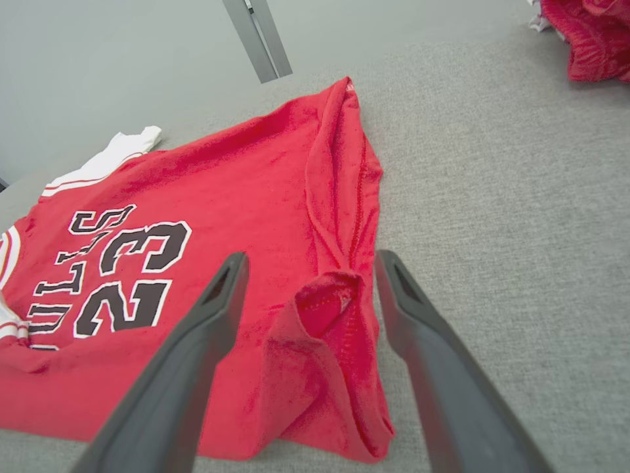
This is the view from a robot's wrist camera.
Q1. What's the camera depth reading for the point at (193, 20)?
A1. Approx. 62.8 centimetres

Q2. Where along the depth axis is the point at (394, 121), counting from the camera?
A2. Approx. 24.9 centimetres

Q3. The point at (263, 102) or the point at (306, 178): which one is nearer the camera?
A3. The point at (306, 178)

Q4. what is distance of the point at (67, 414) to the camera
A4. Approx. 17.8 centimetres

Q5. Range to the point at (78, 198)?
A5. Approx. 33.1 centimetres

Q6. Camera-to-point at (300, 204) range?
A6. Approx. 21.6 centimetres

